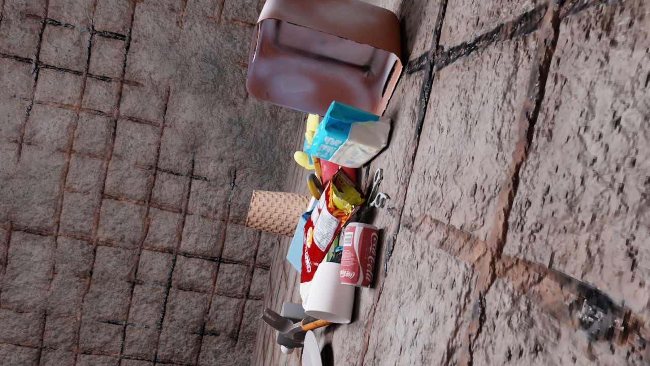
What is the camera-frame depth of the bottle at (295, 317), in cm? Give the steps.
Edge pixels: (295, 303), (287, 354)
Actual size across the line of sight ≈ 13.3 cm
Apparent size = √((295 − 287)² + (354 − 303)²) = 52 px
Focal length ≈ 470 px
Depth = focal length × actual size / apparent size = 470 × 13.3 / 52 = 120.2 cm
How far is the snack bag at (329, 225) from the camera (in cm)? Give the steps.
Edge pixels: (361, 190), (300, 281)
Actual size across the line of sight ≈ 20.7 cm
Apparent size = √((361 − 300)² + (281 − 190)²) = 110 px
Depth = focal length × actual size / apparent size = 470 × 20.7 / 110 = 88.4 cm
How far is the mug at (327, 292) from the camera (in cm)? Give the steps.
Edge pixels: (327, 262), (327, 321)
Actual size across the line of sight ≈ 10.7 cm
Apparent size = 321 − 262 = 59 px
Depth = focal length × actual size / apparent size = 470 × 10.7 / 59 = 85.2 cm
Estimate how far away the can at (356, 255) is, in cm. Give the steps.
Edge pixels: (362, 222), (354, 285)
Actual size across the line of sight ≈ 10.1 cm
Apparent size = √((362 − 354)² + (285 − 222)²) = 64 px
Depth = focal length × actual size / apparent size = 470 × 10.1 / 64 = 74.2 cm
